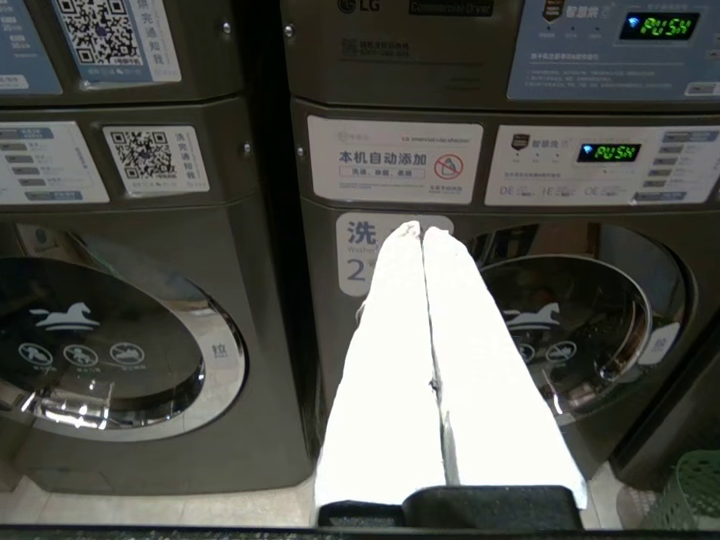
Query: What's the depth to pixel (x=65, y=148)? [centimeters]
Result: Roughly 56.2 cm
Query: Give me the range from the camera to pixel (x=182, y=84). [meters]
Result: Roughly 0.525 m
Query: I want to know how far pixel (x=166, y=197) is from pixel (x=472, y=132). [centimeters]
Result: Roughly 37.8 cm
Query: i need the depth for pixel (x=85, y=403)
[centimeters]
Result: Roughly 94.5 cm
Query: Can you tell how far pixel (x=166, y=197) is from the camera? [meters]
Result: Roughly 0.622 m
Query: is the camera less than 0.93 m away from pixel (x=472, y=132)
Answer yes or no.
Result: Yes
